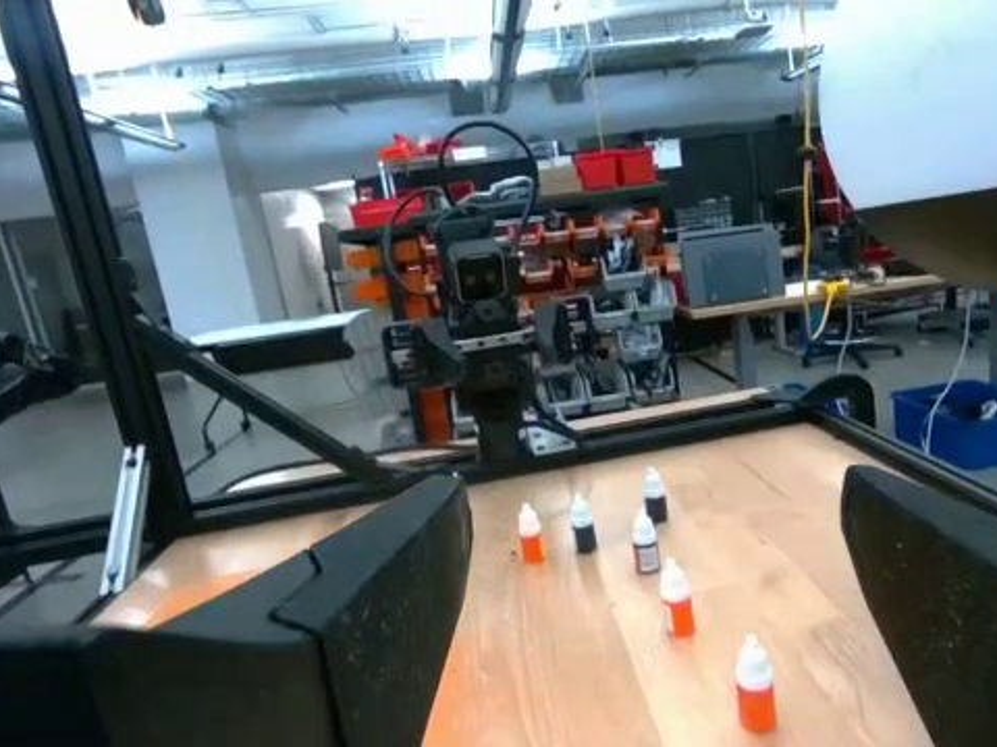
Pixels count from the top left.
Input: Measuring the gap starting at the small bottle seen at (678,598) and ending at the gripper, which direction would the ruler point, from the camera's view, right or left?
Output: left
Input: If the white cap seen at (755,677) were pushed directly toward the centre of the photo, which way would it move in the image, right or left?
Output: left
